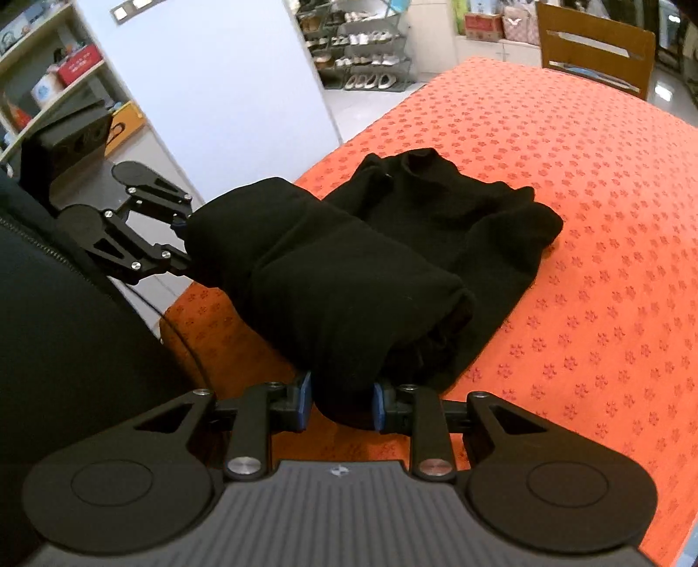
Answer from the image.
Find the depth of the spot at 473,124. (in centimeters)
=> ~40.0 cm.
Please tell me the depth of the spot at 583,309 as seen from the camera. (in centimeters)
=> ~22.1 cm.
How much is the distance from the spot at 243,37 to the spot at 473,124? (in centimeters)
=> ~127.3 cm.
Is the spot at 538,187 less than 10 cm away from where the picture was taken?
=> No.
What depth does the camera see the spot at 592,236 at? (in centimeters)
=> ~25.2 cm.
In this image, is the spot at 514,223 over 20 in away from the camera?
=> No.
